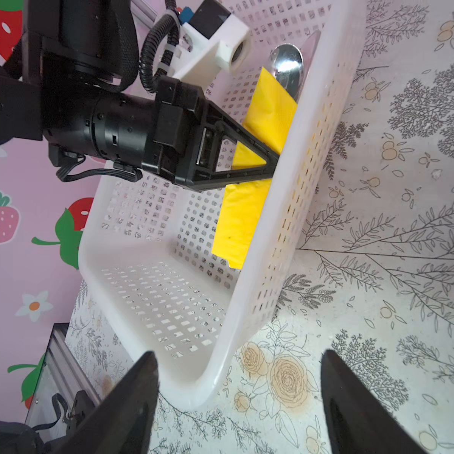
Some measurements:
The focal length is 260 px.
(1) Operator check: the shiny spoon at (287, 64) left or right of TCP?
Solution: right
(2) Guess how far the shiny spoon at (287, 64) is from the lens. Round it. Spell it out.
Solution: eleven inches
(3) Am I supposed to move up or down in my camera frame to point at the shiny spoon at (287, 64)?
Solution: up
